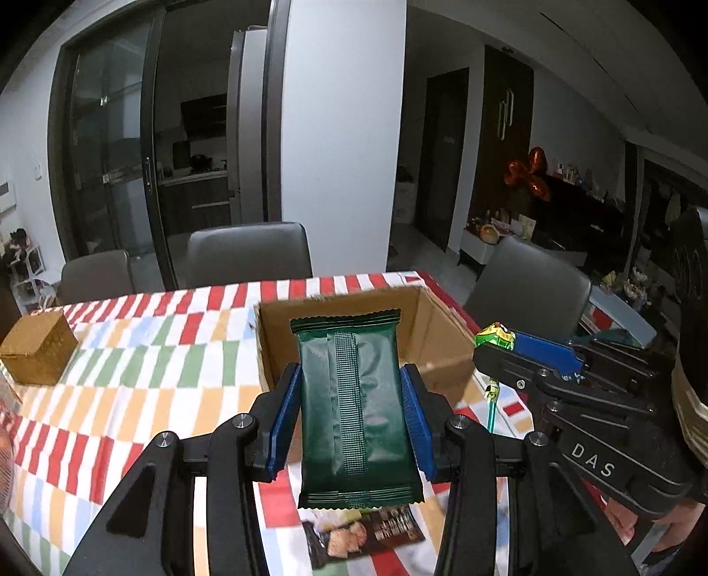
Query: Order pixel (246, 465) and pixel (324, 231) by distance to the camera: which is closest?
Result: pixel (246, 465)
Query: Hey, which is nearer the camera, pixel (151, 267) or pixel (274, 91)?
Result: pixel (274, 91)
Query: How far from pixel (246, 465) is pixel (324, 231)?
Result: 142.5 centimeters
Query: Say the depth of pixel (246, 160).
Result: 127.4 centimeters
